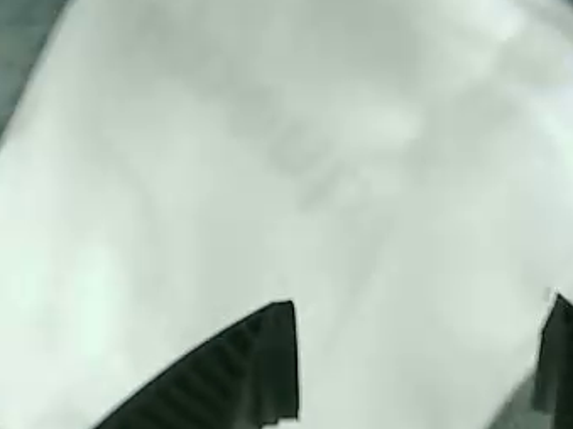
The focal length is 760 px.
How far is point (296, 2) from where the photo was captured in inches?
7.71

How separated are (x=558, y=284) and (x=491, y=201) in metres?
0.030

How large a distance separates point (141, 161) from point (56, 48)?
0.124 feet

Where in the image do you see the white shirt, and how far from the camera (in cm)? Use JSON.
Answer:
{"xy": [313, 125], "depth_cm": 20.4}

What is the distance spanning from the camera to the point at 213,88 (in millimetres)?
207

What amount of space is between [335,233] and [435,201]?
29mm

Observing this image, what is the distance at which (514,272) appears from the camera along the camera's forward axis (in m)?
0.204

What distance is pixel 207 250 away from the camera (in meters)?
0.219

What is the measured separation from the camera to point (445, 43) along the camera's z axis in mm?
191

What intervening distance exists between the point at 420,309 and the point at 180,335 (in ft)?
0.229

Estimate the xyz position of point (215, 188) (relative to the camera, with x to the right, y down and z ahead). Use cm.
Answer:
(-2.0, -0.7, 21.5)

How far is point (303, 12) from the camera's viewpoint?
196 millimetres

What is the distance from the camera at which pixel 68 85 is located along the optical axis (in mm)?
215

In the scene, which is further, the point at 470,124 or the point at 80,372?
the point at 80,372

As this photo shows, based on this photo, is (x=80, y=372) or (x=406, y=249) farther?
(x=80, y=372)

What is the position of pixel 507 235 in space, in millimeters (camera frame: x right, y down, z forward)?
(59, 6, 201)

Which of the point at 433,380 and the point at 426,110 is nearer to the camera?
the point at 426,110

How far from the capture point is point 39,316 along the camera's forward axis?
0.757 feet
